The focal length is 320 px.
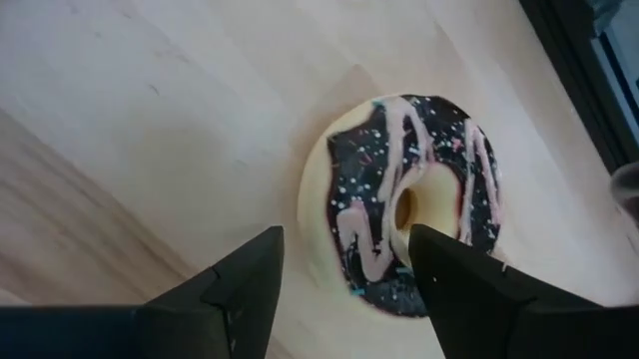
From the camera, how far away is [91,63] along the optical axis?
9.6 centimetres

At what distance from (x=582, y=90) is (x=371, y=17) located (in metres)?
0.134

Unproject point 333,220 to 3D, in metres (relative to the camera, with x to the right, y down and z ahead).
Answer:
(0.004, 0.012, 0.100)

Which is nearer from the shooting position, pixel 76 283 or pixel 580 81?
pixel 76 283

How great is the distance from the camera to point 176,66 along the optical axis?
0.105 m

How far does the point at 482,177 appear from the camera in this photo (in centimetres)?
11.8

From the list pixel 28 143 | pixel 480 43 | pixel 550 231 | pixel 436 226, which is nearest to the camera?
pixel 28 143

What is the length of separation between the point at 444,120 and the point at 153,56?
3.92 inches

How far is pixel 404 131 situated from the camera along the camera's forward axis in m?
0.107

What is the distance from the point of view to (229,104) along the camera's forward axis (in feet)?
0.369

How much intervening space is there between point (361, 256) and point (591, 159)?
188 mm

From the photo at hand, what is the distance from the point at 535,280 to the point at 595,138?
0.182 meters

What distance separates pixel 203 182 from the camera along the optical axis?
0.362 feet

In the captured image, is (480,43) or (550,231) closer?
(480,43)

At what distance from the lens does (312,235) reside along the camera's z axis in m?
0.107

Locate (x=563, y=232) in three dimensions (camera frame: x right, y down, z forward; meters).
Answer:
(0.146, 0.030, 0.193)

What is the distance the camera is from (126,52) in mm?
99

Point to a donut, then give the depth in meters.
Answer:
[409,203], 0.128 meters
